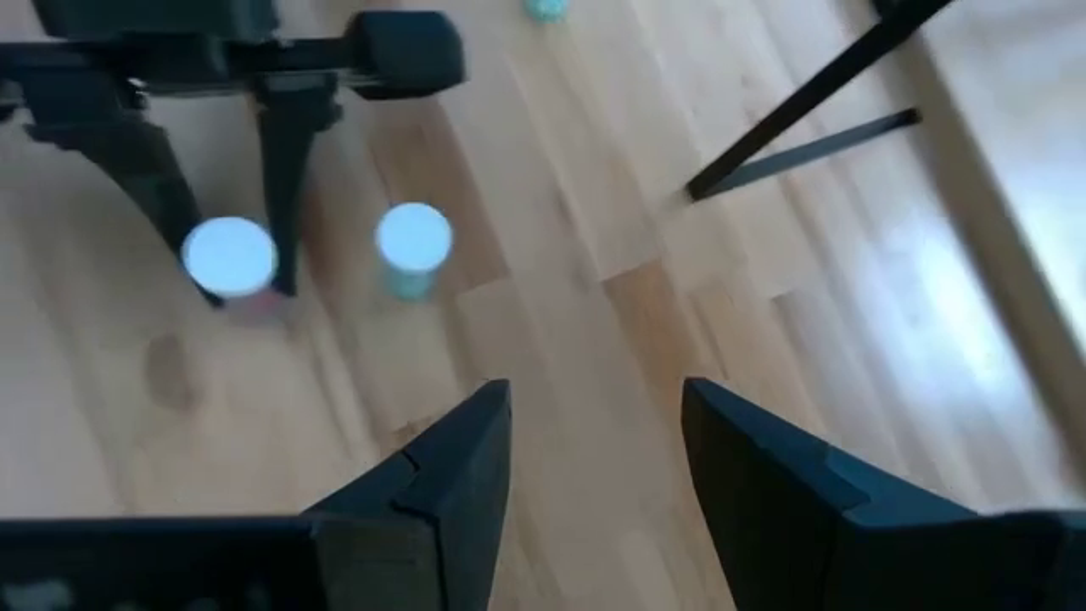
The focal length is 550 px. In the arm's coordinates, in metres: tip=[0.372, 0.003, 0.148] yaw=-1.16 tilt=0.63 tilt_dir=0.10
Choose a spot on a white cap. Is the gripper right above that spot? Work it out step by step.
White cap: pixel (228, 252)
Spot straight below the gripper: (504, 422)
Error right in the image ≈ -0.103 m
Error up in the image ≈ 0.052 m
Image right, in the arm's axes = (cos(yaw), sin(yaw)) = (cos(-1.16), sin(-1.16)) = (0.399, -0.917)
Image up, in the arm's axes = (-sin(yaw), cos(yaw)) = (0.917, 0.399)
Move = error right × image right + error up × image up = -0.103 × (0.399, -0.917) + 0.052 × (0.917, 0.399) = (0.007, 0.115) m
Target = tip + move = (0.372, 0.003) + (0.007, 0.115) = (0.379, 0.118) m
Length of the move = √(0.007² + 0.115²) = 0.115 m
Lined up (within 0.02 m)? 0.115 ≥ 0.02, so no
